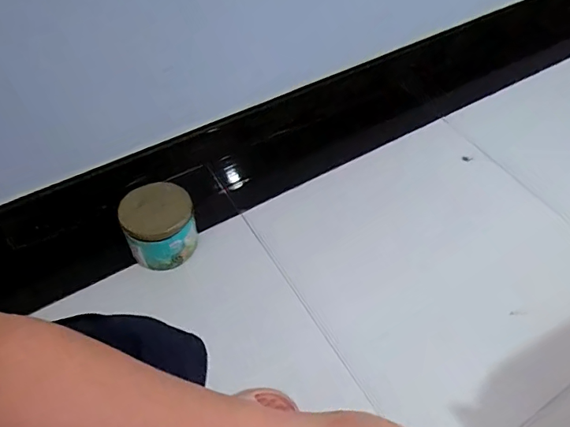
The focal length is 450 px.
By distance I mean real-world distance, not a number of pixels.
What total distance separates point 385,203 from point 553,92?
68.7 centimetres

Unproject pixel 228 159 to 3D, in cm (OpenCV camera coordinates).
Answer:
(-13.6, -13.0, 107.0)

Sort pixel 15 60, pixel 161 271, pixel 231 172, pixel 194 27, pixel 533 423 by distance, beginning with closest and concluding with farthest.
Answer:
1. pixel 15 60
2. pixel 194 27
3. pixel 533 423
4. pixel 161 271
5. pixel 231 172

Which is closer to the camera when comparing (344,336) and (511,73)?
(344,336)

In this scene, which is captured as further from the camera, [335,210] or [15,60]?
[335,210]

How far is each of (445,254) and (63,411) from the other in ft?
2.653

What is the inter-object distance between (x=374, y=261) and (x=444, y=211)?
196 millimetres

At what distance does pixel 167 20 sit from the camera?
0.626 meters

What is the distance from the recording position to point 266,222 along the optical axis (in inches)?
37.97

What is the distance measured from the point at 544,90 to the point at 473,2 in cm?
32.2

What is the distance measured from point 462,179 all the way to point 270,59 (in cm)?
50.9

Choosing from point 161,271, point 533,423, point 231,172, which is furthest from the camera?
point 231,172

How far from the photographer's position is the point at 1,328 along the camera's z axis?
281 millimetres

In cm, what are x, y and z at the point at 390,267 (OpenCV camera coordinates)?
(20.9, 10.5, 91.5)

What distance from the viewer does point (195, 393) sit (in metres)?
0.275

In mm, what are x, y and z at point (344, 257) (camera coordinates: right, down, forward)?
(121, 87, 931)

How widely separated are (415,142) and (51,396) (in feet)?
3.272

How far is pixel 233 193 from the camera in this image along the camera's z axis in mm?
1160

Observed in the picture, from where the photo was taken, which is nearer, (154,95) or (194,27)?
(194,27)

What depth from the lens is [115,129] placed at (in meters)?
0.820

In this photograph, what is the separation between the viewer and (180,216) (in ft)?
2.635

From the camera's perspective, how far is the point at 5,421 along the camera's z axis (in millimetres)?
249

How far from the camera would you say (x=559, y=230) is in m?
0.992
